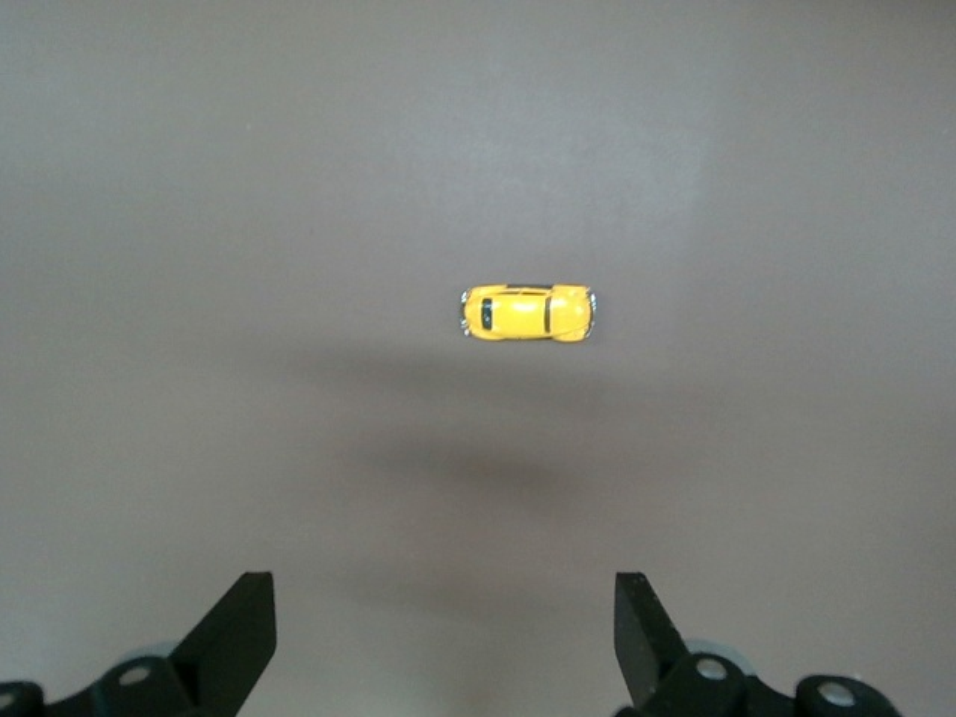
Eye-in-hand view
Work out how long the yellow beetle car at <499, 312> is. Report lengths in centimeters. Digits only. 10.3
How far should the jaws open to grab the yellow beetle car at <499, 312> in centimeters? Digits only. 4.0
